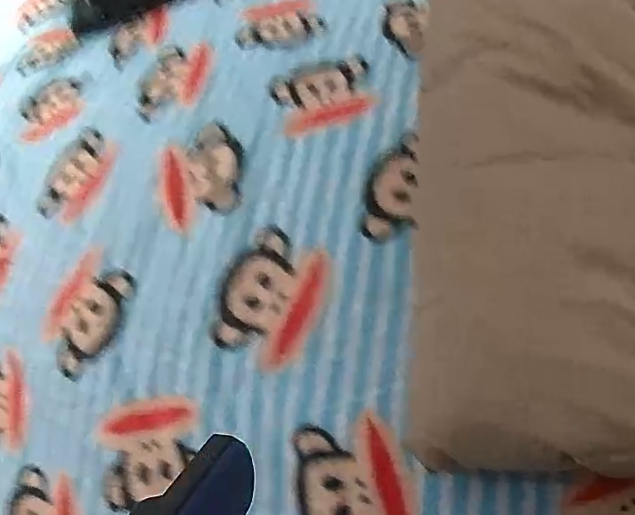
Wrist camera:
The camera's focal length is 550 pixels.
Q: is the surface at column 361, row 349 nearer to camera compared to the surface at column 543, row 446
[a] Yes
[b] No
A: b
Q: Please tell me the depth of the surface at column 120, row 2 as seen from the camera.
[a] 51.0cm
[b] 106.0cm
A: a
Q: Which is farther out, the surface at column 531, row 265 or the surface at column 192, row 355?
[a] the surface at column 192, row 355
[b] the surface at column 531, row 265
A: a
